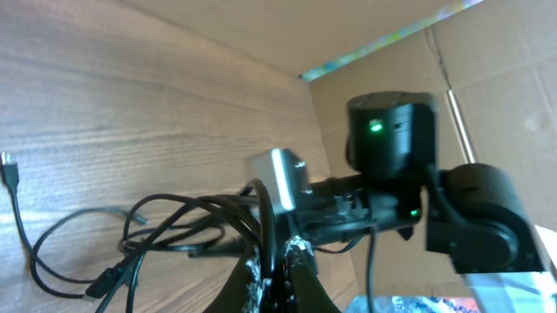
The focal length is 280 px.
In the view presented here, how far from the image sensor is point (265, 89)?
855 millimetres

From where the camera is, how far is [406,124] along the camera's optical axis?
21.1cm

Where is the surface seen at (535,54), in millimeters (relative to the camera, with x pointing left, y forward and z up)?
(-673, 735, 269)

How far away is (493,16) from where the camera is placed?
784 mm

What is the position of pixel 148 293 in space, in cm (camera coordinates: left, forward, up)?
(20.3, 43.4, -21.2)

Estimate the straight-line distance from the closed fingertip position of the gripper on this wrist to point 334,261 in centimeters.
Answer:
88.4

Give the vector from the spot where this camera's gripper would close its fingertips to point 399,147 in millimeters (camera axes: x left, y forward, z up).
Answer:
(-93, 122, 41)

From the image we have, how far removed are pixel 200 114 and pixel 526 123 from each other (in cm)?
84.0

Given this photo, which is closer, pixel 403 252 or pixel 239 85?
pixel 239 85

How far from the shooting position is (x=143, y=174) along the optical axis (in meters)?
0.479

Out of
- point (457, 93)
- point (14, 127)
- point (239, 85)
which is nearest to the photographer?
point (14, 127)

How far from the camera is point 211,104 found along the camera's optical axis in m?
0.656

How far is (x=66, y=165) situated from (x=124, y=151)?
0.085 metres

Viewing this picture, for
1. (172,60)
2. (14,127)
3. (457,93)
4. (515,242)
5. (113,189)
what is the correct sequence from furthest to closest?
1. (457,93)
2. (172,60)
3. (113,189)
4. (14,127)
5. (515,242)

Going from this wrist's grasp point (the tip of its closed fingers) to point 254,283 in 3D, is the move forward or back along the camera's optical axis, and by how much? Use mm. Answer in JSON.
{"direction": "back", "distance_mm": 25}

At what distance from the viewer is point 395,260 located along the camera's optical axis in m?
0.934

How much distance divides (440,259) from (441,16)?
2.438 feet

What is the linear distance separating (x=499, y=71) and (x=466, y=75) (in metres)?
0.077

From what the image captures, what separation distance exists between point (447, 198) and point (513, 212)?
40mm

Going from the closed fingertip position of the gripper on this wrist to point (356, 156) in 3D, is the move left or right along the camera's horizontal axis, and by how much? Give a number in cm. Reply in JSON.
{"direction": "right", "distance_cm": 6.5}

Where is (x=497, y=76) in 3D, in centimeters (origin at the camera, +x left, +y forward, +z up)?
(-60.7, 77.9, 22.3)

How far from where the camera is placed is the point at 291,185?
171 mm

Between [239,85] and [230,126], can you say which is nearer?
[230,126]

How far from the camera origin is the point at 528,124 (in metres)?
0.742

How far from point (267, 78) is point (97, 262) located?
664 mm

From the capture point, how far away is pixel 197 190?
560 mm

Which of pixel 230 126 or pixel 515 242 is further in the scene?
pixel 230 126
